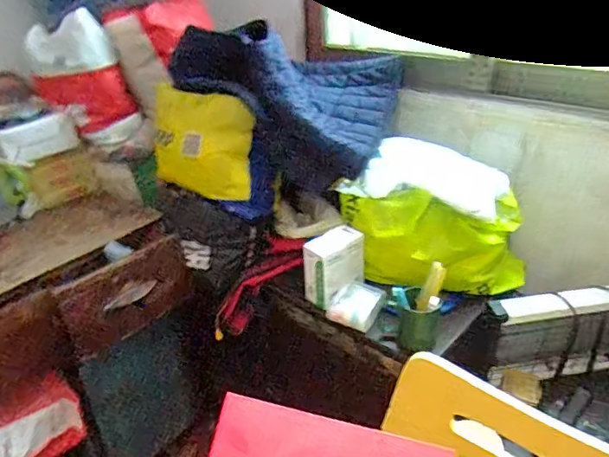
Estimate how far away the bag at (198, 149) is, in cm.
119.3
